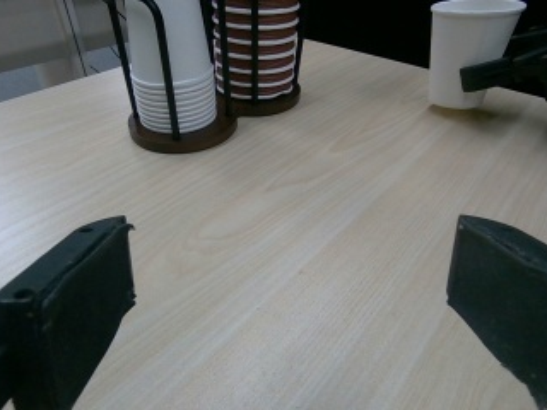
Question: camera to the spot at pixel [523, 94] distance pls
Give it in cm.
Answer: It's roughly 45.8 cm from the lens.

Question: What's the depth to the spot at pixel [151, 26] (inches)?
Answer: I'd estimate 11.0 in.

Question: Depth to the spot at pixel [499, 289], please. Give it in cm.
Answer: Approximately 7.8 cm.

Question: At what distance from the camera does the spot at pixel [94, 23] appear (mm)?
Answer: 1467 mm from the camera.

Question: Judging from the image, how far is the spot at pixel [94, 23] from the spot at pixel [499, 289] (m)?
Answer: Around 1.761 m.

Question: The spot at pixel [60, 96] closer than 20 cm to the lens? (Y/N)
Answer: N.

